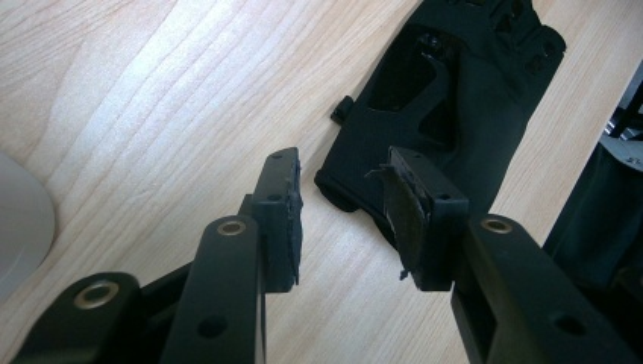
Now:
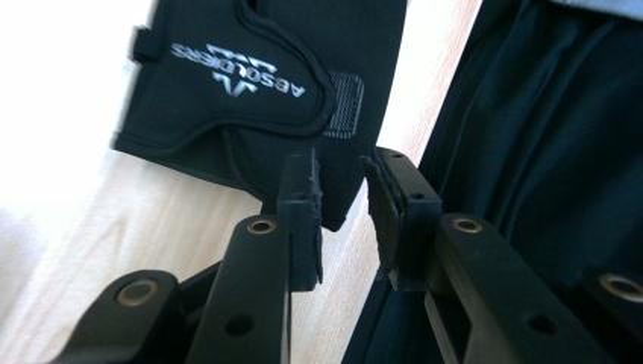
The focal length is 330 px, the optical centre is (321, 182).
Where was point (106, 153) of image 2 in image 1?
hidden
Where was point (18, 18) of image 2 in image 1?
[265, 80]
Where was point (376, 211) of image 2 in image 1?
on the gripper
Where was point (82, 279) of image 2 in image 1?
hidden
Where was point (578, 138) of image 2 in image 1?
out of view
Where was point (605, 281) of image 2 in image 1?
on the gripper
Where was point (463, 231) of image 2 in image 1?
on the gripper
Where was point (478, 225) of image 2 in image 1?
on the gripper
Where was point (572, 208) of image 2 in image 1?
out of view
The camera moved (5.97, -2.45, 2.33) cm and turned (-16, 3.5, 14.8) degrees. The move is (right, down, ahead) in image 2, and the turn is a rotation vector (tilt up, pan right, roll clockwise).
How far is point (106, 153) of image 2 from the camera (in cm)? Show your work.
In image 1: hidden, so can't triangulate
Estimated depth ≈ 13.8 cm
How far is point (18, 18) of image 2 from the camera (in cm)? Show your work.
In image 1: (265, 80)
Lens distortion: small
Corrected for the turn = (265, 80) rotated by (16, -3.5, -14.8) degrees = (194, -11)
Shift in x = 194 − 18 = 176 px
Pixels from centre = 194 − 321 = -127 px
Depth = (focal length × move right − pixels from centre × move ahead) ÷ shift = (330 × 5.97 − (-127) × 2.33) ÷ 176 = (1970.1 − (-295.91)) ÷ 176 = 2266.01 ÷ 176 = 12.9 cm
